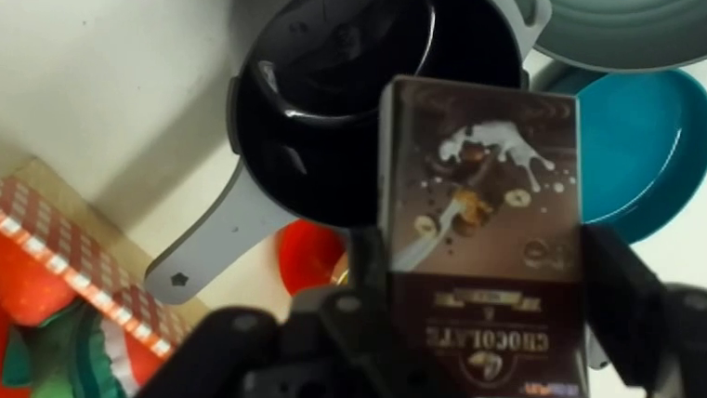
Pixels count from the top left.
The distance between the lens and the box at [483, 197] is 15.2 cm.
From the lens, the checked basket at [82, 258] is about 26.2 cm away.
Comparing how far the blue dish at [631, 140] and the pot at [357, 47] are from the camera, the nearer is the pot.
